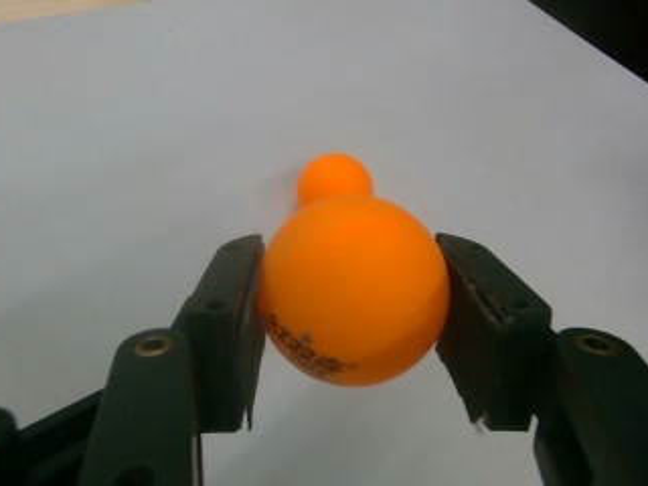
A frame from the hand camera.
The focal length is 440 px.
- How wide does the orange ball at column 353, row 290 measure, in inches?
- I'd say 1.3 inches.
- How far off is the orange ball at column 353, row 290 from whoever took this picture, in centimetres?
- It's 6.7 centimetres away.
